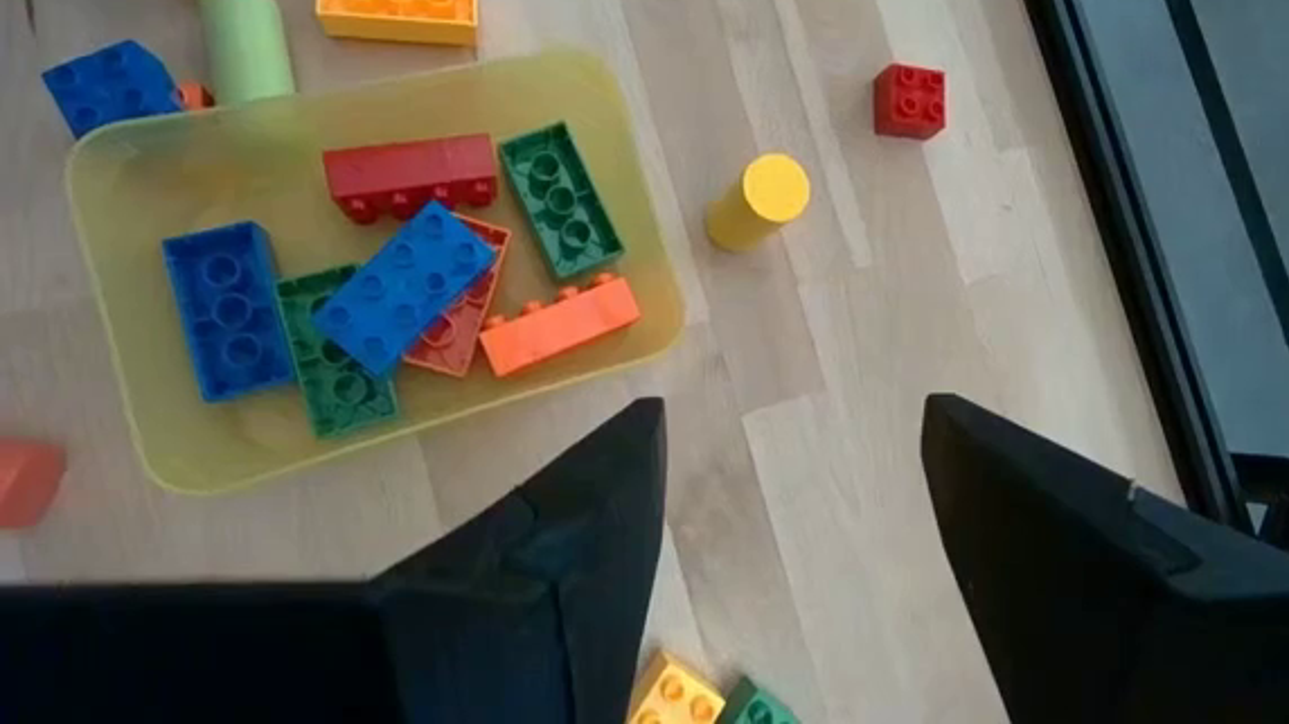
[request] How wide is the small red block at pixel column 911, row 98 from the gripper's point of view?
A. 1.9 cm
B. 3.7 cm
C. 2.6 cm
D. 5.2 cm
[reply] B
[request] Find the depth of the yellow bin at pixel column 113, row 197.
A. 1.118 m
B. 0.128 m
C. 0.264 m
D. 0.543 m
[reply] C
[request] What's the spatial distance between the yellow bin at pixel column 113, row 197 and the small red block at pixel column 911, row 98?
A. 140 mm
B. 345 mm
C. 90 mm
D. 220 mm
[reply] B
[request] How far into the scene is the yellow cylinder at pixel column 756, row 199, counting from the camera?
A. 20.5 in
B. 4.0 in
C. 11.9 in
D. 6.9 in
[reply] C
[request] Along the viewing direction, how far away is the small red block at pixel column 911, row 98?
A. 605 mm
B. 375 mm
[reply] B
